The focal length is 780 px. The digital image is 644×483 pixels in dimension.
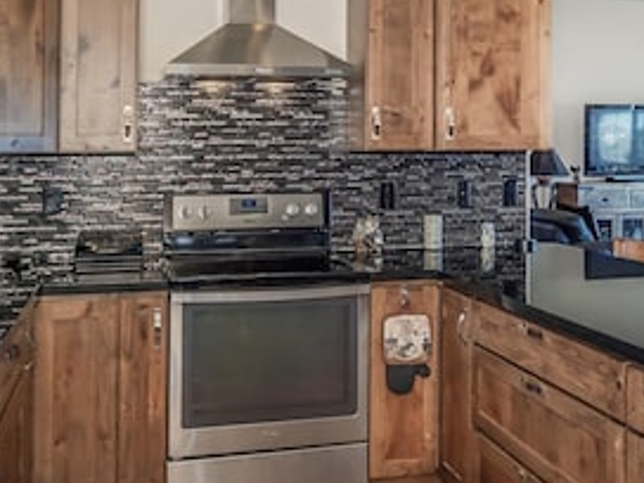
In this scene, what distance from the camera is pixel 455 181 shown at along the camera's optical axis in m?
3.81

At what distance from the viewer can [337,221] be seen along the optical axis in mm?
3617

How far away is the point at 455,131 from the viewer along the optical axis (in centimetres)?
339

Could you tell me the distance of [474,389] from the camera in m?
2.88

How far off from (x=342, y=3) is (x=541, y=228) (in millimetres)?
3386

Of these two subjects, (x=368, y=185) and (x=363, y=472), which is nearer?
(x=363, y=472)

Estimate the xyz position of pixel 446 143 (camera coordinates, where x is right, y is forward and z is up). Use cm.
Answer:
(53, 340, 42)

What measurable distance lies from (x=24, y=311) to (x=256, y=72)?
1.40 metres

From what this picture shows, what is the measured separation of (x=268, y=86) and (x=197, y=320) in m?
1.23

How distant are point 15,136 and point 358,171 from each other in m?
1.53

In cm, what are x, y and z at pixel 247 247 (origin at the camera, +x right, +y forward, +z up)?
(-34, 348, -2)

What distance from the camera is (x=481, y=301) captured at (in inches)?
110

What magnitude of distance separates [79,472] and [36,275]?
30.3 inches

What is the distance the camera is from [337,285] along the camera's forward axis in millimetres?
2972

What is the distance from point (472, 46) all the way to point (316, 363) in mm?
1509

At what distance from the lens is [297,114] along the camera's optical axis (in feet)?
11.7

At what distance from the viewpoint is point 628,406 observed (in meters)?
1.98

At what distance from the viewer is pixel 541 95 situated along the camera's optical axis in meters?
3.50

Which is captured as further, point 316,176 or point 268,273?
point 316,176

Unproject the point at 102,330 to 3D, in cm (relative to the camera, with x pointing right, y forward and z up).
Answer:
(-79, 279, -32)

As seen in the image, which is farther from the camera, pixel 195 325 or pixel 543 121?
pixel 543 121
